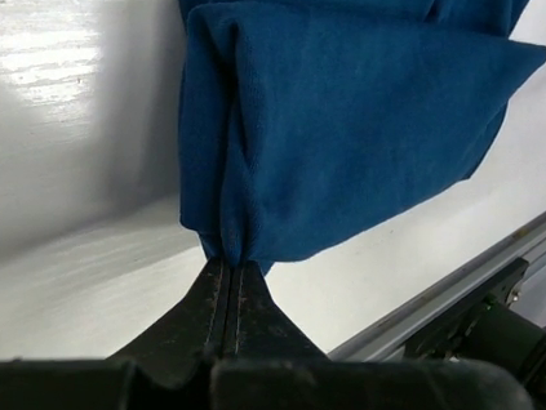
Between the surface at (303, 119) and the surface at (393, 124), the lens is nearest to the surface at (303, 119).
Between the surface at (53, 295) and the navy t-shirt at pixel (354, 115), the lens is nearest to the surface at (53, 295).
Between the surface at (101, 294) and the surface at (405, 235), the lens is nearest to the surface at (101, 294).
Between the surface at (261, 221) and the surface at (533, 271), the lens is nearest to the surface at (261, 221).
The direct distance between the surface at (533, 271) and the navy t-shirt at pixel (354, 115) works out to 19.2 inches.
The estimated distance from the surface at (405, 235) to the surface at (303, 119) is 6.7 inches.
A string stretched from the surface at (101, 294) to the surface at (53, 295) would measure 0.7 inches.
